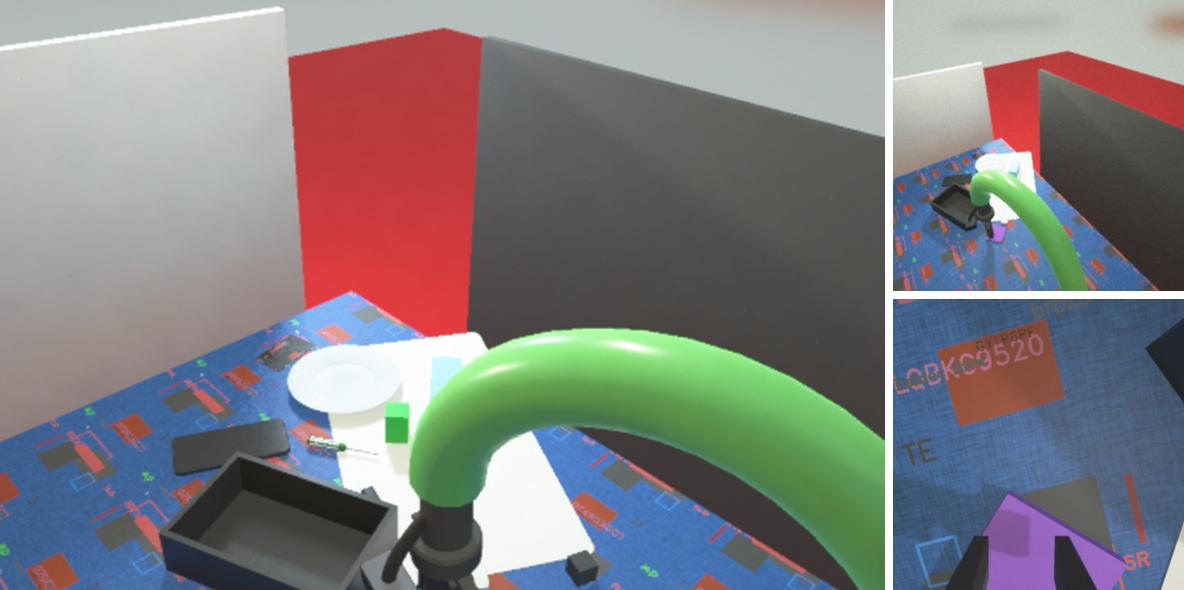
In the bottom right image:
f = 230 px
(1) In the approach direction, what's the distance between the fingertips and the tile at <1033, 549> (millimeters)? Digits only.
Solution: 10
